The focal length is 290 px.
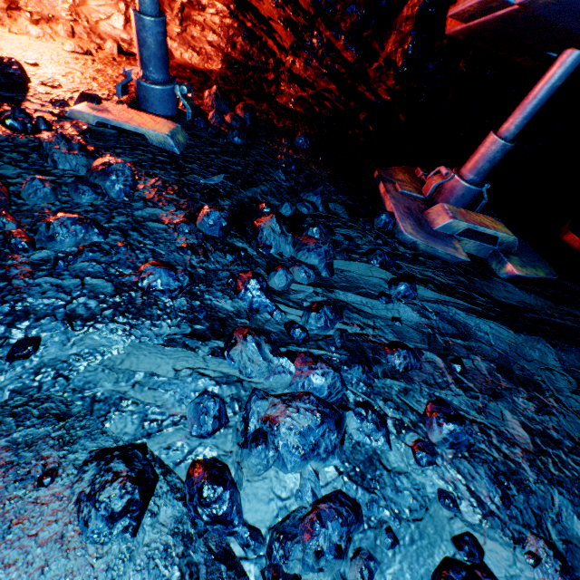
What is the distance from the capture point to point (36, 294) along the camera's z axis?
1.30 m

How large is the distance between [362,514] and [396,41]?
5299 mm

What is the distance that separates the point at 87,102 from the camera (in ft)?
7.80

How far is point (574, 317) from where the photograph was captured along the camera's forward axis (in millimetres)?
2703

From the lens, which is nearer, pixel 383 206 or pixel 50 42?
pixel 383 206

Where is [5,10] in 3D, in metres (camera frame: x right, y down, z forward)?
(-3.66, -3.60, 3.73)

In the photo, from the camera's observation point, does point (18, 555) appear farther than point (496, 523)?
No

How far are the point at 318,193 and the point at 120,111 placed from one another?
5.92 feet

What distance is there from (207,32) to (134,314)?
15.5 ft

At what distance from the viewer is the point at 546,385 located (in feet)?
6.45

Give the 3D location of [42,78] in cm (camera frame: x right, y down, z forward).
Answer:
(-225, -192, 263)

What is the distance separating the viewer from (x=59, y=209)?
165cm

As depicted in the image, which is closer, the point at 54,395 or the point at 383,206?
the point at 54,395

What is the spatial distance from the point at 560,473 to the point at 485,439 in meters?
0.41

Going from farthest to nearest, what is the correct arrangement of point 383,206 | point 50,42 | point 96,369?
point 50,42 > point 383,206 > point 96,369

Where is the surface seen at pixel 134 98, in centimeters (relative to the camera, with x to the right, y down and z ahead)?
(-155, -191, 289)

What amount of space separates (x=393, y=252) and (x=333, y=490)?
5.91 feet

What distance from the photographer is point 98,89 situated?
9.11ft

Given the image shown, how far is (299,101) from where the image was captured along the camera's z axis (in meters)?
4.29

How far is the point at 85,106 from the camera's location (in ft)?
7.59

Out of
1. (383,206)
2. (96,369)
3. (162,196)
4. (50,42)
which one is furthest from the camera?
(50,42)

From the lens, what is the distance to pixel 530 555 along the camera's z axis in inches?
46.5

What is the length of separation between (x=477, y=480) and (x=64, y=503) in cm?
167
